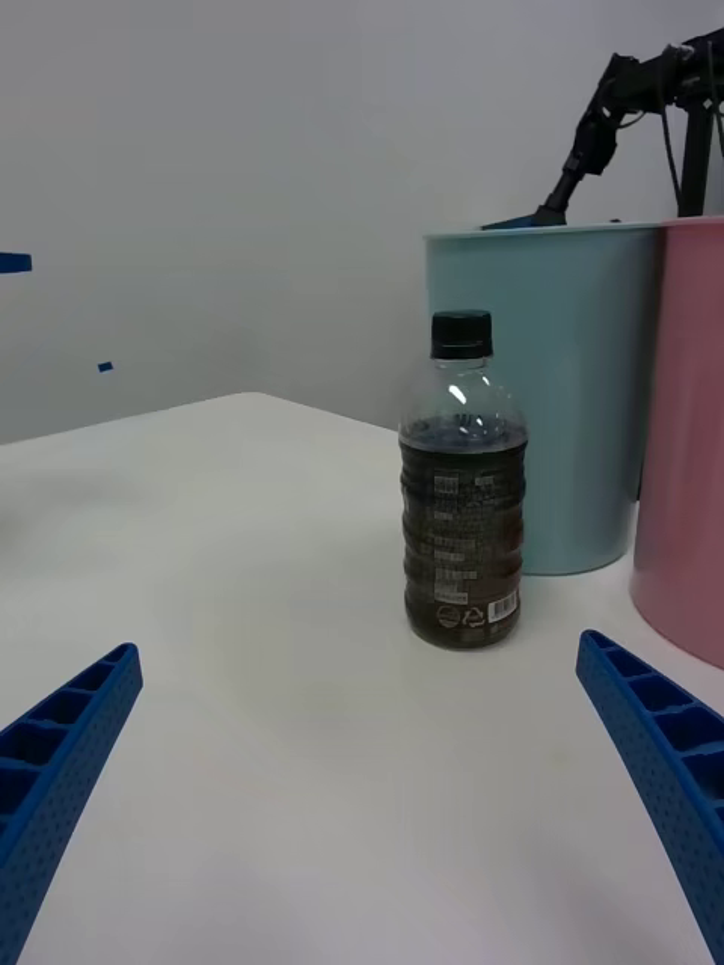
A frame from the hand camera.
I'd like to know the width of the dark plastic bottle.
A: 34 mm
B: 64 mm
B
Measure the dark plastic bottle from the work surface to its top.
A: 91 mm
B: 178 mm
B
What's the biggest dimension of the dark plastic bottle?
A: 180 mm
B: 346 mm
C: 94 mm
A
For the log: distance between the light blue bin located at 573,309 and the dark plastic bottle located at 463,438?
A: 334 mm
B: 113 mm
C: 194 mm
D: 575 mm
B
